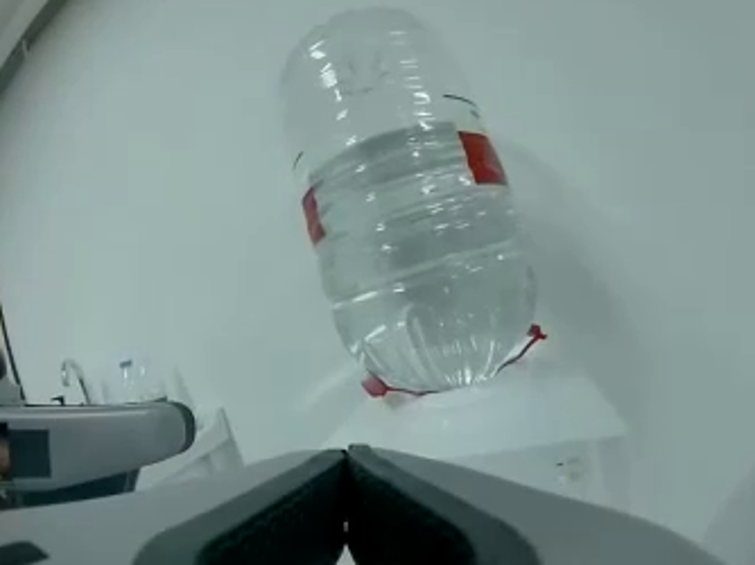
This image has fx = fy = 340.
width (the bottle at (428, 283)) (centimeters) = 21
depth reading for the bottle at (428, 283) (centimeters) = 30
